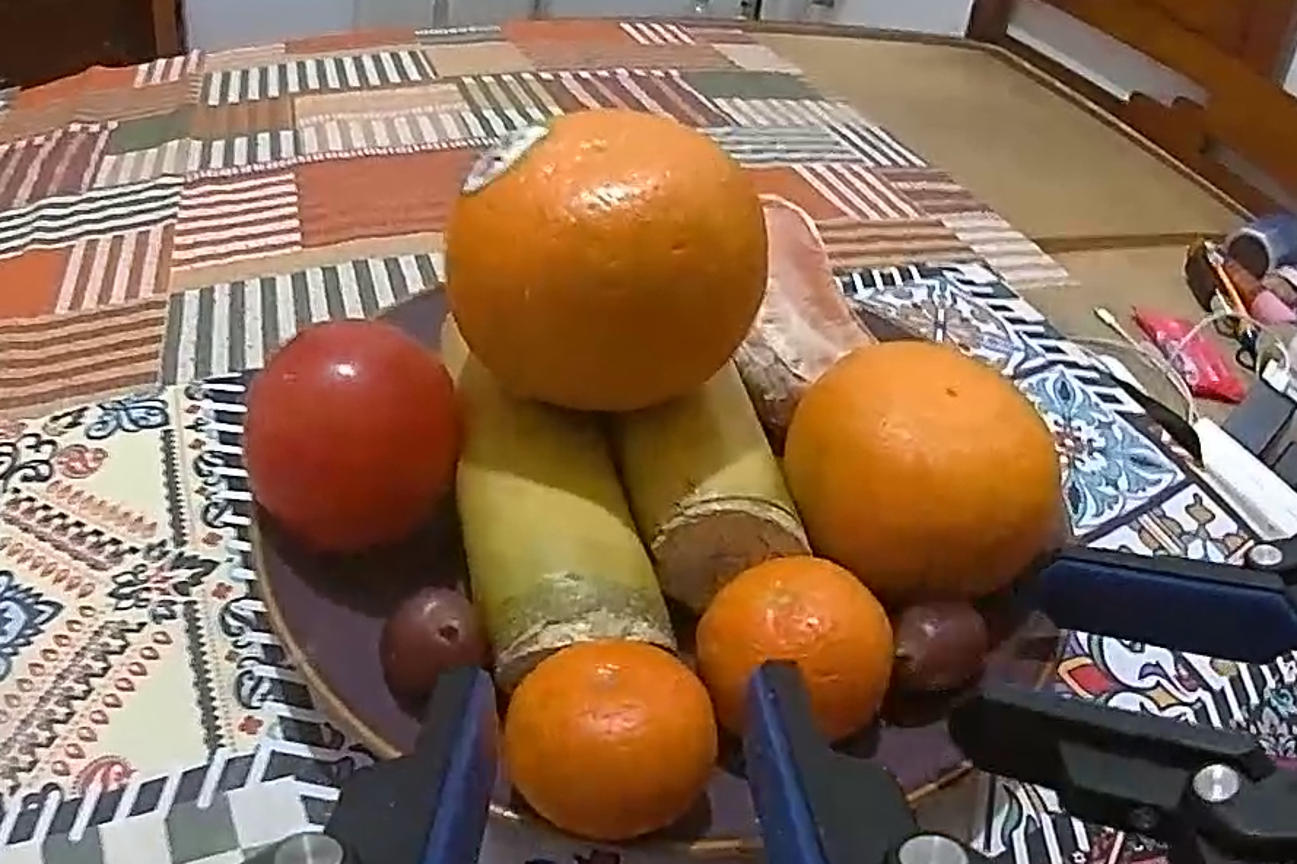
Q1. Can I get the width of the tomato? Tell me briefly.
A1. The tomato: about 4.5 centimetres.

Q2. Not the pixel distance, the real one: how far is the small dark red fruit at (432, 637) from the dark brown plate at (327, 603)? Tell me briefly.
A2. 3.6 centimetres or so.

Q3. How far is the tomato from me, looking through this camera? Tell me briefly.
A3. Roughly 17.2 centimetres.

